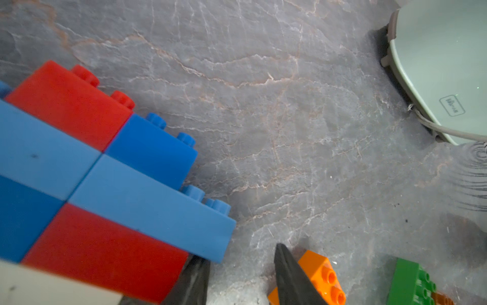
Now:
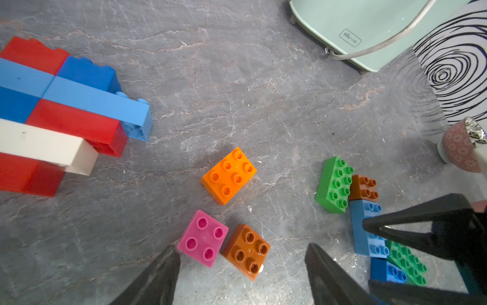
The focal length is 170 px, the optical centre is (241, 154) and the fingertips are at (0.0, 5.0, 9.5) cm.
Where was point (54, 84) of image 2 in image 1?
[97, 172]
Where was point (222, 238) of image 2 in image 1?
out of view
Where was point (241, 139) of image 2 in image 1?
[319, 229]
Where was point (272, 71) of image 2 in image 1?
[358, 128]
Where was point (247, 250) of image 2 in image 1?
out of view
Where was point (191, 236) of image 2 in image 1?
out of view
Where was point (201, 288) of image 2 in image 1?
out of view
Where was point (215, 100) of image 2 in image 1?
[297, 168]
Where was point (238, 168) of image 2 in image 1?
[327, 295]
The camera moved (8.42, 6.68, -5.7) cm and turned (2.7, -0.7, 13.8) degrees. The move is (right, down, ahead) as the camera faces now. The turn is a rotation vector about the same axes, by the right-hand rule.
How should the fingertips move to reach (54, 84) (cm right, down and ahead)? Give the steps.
Same point in image 1: (97, 172)
Lens distortion: small
With the camera's turn undone = (97, 172) rotated by (-2.7, 0.7, -13.8) degrees = (108, 214)
Parallax in y = 214 - 84 = 130 px
Pixels from centre = 214 - 154 = 60 px
Depth = (focal length * move down - pixels from centre * move ahead) / parallax = (170 * 6.68 - 60 * (-5.7)) / 130 = (1135.6 - (-342)) / 130 = 1477.6 / 130 = 11.4 cm
Right of the camera ≈ -12.5 cm
Down from the camera ≈ -4.4 cm
From the fingertips = (right, down, depth) - fingertips = (-12.5, -4.4, 11.4) - (0.0, 5.0, 9.5) = (-12.5, -9.4, 1.9) cm
Is that point where the fingertips would close? no
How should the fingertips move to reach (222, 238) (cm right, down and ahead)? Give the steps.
Same point in image 1: out of view, so can't triangulate
Depth by eye ≈ 14.2 cm
Right of the camera ≈ -1.6 cm
Down from the camera ≈ 6.6 cm
From the fingertips = (right, down, depth) - fingertips = (-1.6, 6.6, 14.2) - (0.0, 5.0, 9.5) = (-1.6, 1.6, 4.7) cm
Is that point where the fingertips would close? no
